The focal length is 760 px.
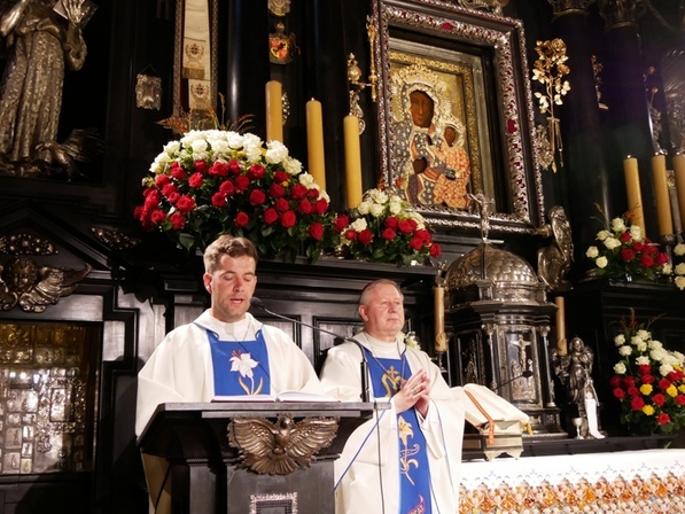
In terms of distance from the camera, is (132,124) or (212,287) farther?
(132,124)

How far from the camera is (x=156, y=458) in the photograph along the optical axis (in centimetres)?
358

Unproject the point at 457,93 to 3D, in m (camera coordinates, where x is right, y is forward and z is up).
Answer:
(1.11, 7.39, 1.58)

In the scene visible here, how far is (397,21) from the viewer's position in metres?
6.95

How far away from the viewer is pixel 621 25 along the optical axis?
25.6 feet

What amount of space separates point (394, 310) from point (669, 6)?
6.05 meters

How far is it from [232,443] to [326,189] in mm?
3360

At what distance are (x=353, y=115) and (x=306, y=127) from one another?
80 centimetres

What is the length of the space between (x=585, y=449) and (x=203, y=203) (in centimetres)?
314

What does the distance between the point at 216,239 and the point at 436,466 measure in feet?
5.85

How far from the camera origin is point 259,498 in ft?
9.19

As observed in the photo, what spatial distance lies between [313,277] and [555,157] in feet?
11.2

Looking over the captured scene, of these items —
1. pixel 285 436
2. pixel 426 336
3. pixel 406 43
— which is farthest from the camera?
pixel 406 43

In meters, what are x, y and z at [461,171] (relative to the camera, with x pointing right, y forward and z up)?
(1.10, 7.05, 0.79)

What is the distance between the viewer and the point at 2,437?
17.1 ft

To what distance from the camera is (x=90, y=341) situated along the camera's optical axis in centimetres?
564

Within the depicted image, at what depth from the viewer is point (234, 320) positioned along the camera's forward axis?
4.09 metres

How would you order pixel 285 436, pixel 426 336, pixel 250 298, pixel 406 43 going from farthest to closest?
pixel 406 43, pixel 426 336, pixel 250 298, pixel 285 436

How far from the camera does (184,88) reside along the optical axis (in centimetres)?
566

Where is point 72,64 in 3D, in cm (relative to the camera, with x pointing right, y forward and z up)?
(-203, 567, 145)

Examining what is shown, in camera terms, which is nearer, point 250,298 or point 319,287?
point 250,298

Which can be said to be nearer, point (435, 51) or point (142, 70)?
point (142, 70)

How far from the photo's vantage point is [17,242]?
473cm
